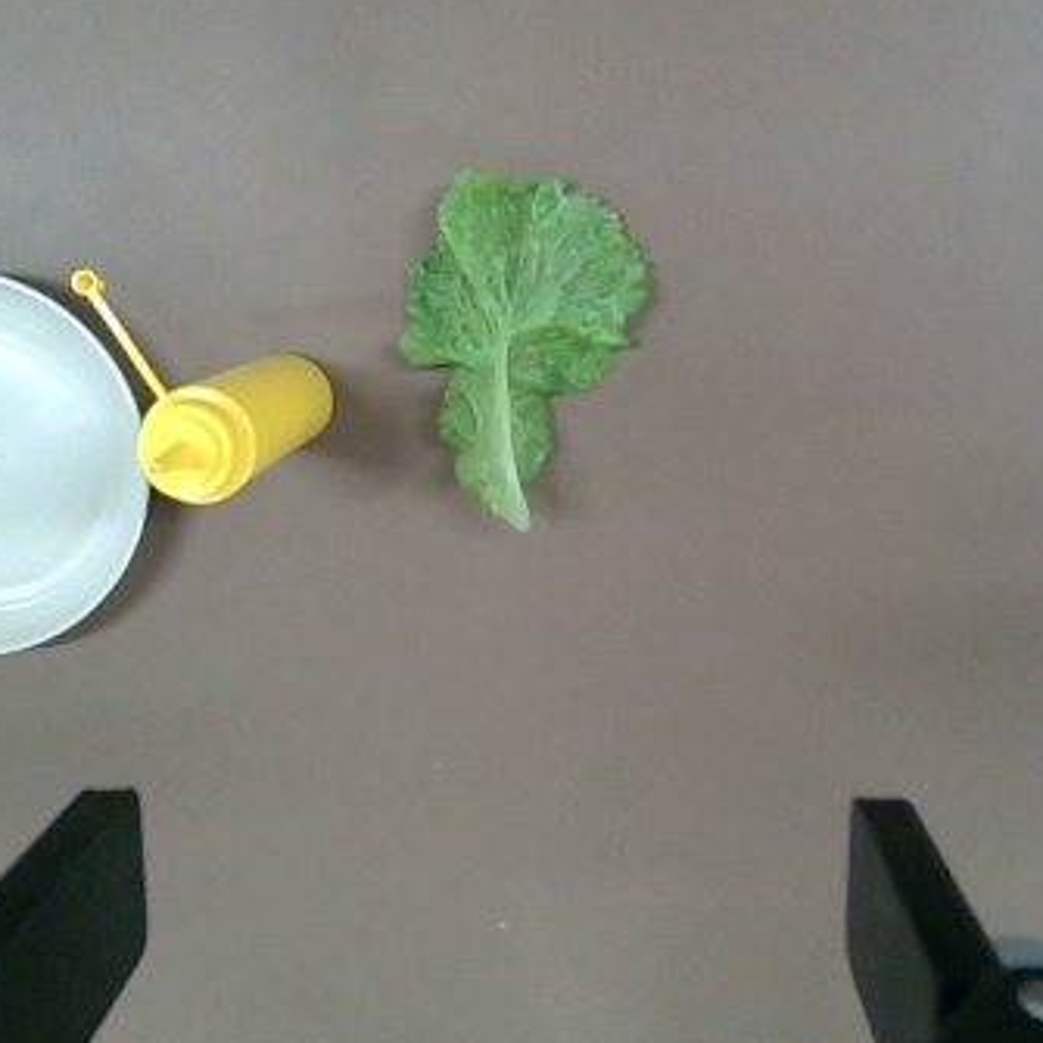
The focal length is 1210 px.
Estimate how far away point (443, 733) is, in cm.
63.6
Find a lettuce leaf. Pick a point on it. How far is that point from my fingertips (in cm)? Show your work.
Where the fingertips would meet: at (507, 827), depth ≈ 16.4 cm
Lettuce leaf: at (527, 291), depth ≈ 58.9 cm
Ahead = object depth − fingertip depth = 58.9 − 16.4 = 42.5 cm
Right of the fingertips ≈ -1.8 cm
Down from the fingertips ≈ -10.7 cm
Distance = √(ahead² + right² + down²) = √(42.5² + (-1.8)² + (-10.7)²) = 43.9 cm
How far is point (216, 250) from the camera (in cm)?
61.0
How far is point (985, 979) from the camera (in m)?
0.11
